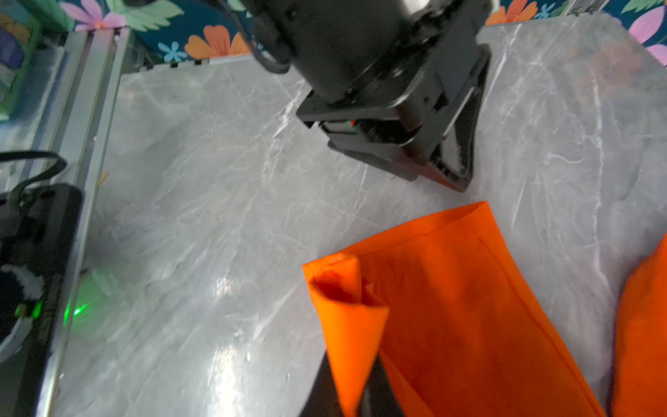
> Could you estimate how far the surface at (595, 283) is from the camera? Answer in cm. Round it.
20 cm
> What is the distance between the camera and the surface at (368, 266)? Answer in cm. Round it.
19 cm
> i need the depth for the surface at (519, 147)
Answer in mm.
257 mm
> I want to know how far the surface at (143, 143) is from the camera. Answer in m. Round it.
0.23 m
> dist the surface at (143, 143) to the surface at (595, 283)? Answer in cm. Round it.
44 cm
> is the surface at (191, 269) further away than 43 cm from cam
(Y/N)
N
